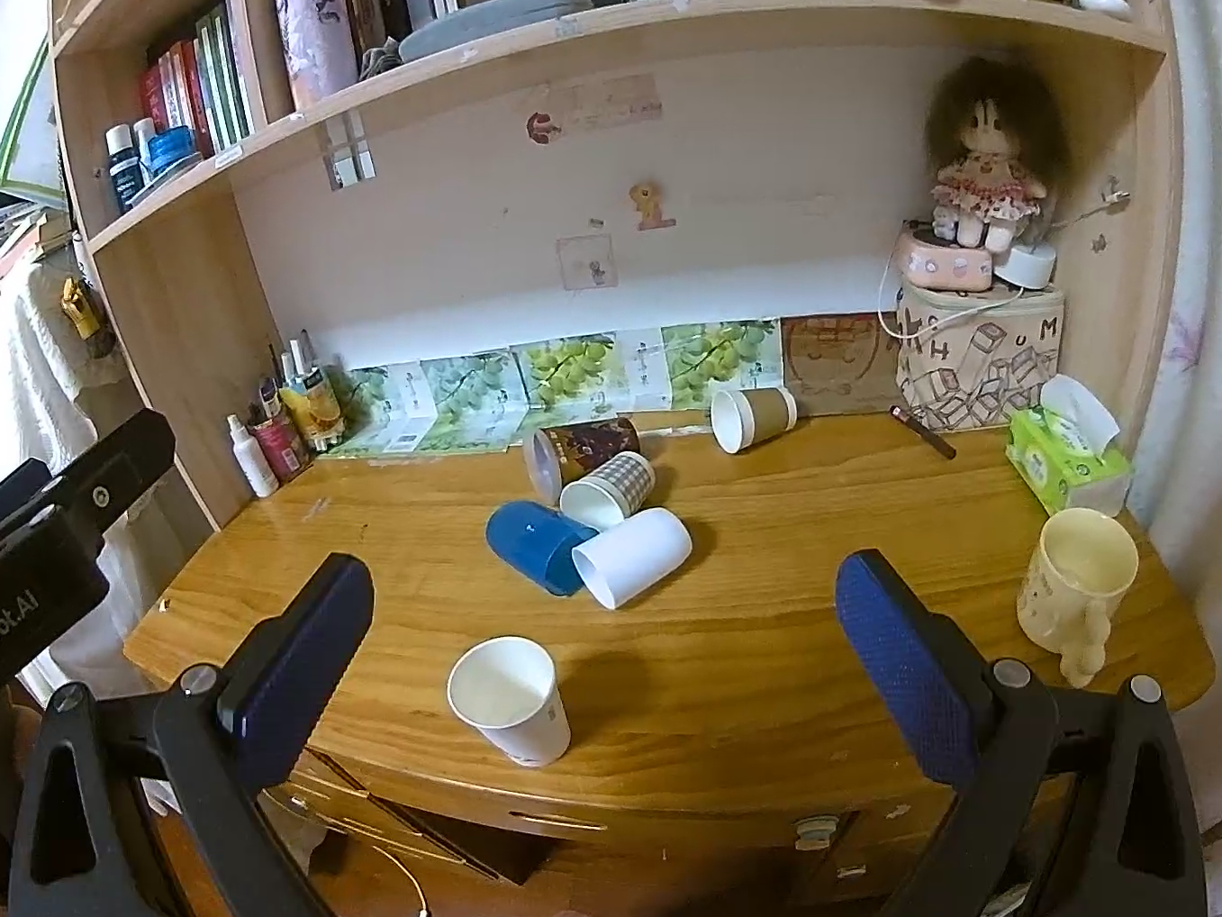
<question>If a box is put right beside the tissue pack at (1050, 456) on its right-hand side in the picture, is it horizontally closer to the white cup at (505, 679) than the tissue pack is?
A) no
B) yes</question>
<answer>A)</answer>
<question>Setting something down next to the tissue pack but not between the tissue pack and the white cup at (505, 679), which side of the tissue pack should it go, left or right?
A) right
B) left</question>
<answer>A)</answer>
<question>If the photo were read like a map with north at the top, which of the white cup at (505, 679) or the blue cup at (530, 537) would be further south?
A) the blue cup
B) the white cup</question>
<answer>B)</answer>
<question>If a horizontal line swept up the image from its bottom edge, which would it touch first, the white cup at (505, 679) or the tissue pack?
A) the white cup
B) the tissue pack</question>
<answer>A)</answer>
